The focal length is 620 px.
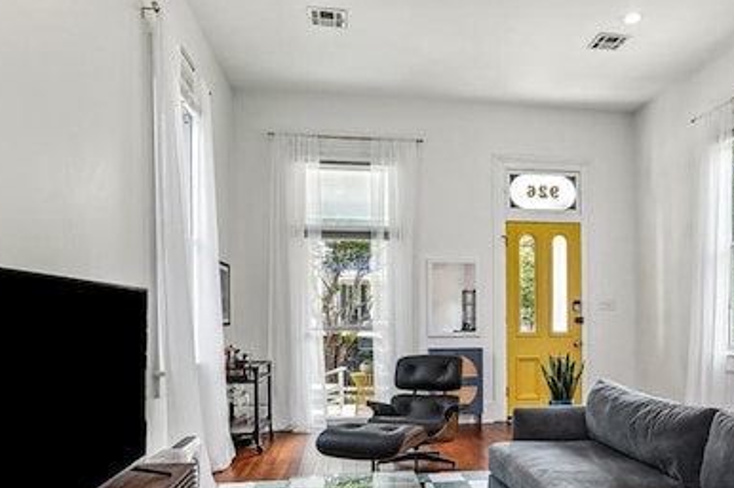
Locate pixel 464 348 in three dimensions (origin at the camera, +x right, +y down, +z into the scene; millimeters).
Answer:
(966, 1030, 5953)

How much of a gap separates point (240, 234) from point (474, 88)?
8.35 feet

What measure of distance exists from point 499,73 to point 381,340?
2627mm

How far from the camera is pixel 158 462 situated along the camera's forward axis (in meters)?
2.88

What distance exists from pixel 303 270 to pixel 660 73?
3629 mm

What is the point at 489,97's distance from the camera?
6.03 m

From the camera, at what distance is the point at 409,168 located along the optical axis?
237 inches

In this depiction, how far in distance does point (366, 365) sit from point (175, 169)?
2871mm

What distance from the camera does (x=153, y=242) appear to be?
3.56 m

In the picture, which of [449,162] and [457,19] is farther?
[449,162]

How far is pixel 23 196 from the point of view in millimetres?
2327

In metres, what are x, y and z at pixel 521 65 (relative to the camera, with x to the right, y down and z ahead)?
(1.31, -1.49, 5.23)

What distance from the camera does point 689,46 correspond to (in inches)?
184

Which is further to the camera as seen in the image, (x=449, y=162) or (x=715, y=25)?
(x=449, y=162)

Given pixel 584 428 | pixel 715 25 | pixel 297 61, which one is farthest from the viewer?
pixel 297 61

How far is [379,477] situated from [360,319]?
2973 mm

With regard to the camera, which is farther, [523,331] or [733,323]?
[523,331]

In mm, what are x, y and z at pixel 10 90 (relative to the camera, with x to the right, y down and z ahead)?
(-1145, -490, 2281)

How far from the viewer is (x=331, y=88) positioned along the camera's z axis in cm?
594

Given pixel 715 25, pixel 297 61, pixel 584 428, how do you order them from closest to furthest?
pixel 584 428 < pixel 715 25 < pixel 297 61

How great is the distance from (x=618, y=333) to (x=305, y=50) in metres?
3.98

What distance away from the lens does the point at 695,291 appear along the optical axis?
4.73 m

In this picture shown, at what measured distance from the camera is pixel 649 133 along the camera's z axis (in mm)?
5904
